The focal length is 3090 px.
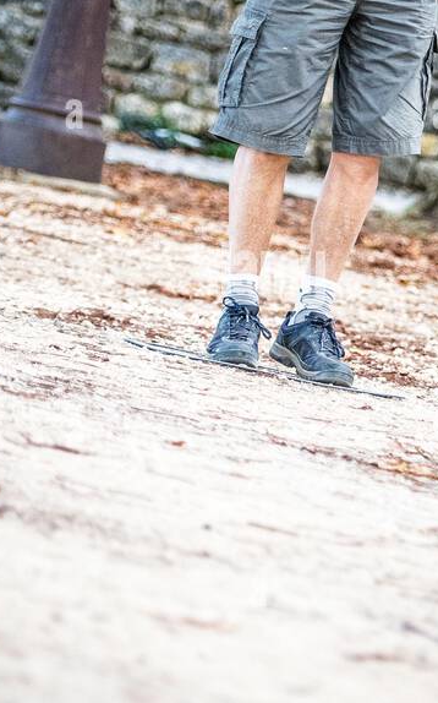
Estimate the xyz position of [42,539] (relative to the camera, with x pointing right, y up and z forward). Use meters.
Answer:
(-0.27, -0.28, 4.68)

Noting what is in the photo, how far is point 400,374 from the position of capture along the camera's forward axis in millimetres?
9728

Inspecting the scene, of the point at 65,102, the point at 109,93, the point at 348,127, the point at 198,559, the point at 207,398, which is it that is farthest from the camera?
the point at 109,93

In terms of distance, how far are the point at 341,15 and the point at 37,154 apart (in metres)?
7.79

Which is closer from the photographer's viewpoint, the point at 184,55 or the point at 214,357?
the point at 214,357

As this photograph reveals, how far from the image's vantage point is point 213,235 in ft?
51.5

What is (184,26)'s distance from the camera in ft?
83.9

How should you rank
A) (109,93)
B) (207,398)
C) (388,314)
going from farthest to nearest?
(109,93) > (388,314) > (207,398)

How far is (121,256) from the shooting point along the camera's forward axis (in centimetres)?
1280

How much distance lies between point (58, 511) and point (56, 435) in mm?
1030

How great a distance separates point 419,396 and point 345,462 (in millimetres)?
2323

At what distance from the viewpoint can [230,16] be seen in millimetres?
25828

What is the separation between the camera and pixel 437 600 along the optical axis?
15.8 feet

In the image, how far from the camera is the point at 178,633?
4.10m

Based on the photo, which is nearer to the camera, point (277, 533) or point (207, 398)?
point (277, 533)

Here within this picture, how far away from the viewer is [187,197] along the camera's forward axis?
19.1 metres

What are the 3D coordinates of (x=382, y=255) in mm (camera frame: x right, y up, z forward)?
(871, 512, 16487)

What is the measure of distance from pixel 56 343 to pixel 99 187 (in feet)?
28.1

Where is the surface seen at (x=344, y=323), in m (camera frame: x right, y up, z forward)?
(0.47, 0.10, 11.71)

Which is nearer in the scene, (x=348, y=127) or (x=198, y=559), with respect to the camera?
(x=198, y=559)

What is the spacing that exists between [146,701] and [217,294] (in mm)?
8081

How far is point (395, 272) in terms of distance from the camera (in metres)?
15.3

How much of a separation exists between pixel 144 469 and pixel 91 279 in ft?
17.9
